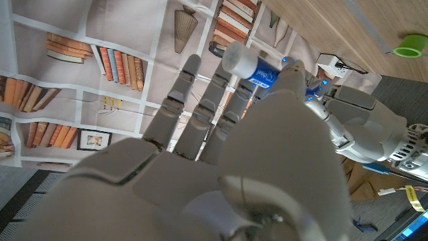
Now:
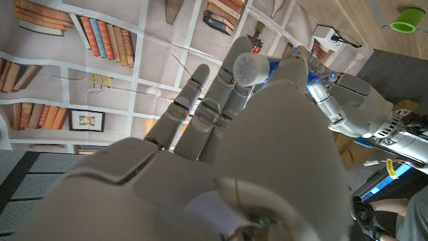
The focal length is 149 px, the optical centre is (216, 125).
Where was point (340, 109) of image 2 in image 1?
[344, 130]
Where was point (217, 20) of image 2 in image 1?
[222, 49]
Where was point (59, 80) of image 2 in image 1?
[74, 102]
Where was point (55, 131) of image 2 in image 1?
[64, 150]
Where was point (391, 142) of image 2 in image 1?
[413, 166]
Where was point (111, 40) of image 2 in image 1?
[124, 67]
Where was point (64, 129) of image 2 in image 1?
[72, 148]
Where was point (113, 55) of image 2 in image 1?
[125, 80]
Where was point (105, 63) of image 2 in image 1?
[117, 87]
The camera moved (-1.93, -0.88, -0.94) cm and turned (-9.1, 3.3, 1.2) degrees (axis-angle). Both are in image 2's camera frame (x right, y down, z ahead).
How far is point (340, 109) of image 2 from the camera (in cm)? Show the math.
Same point in image 1: (344, 130)
Lens distortion: small
Corrected for the turn = (344, 130) rotated by (9.1, -3.3, -1.2) degrees = (331, 104)
Disparity in x = 331 - 340 = -9 px, too small to triangulate
Depth by eye ≈ 20.8 cm
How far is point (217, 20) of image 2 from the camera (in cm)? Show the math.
Same point in image 1: (222, 49)
Lens distortion: small, but non-square pixels can throw off triangulation
Depth by eye ≈ 52.4 cm
